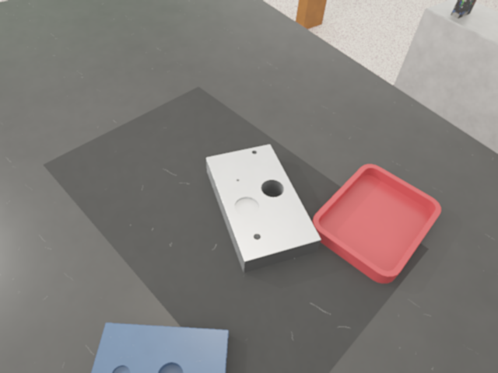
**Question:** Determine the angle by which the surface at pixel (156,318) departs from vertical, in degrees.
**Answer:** 90

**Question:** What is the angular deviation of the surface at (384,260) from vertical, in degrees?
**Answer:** 90

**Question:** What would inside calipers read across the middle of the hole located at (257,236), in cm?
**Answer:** 1

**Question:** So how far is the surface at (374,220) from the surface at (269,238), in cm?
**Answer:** 18

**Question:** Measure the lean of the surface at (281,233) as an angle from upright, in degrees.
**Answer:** 90

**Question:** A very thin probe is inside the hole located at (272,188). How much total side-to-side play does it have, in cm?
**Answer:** 4

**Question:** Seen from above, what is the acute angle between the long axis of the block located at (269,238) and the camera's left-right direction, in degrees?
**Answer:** 71

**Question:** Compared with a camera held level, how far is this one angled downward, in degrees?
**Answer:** 50

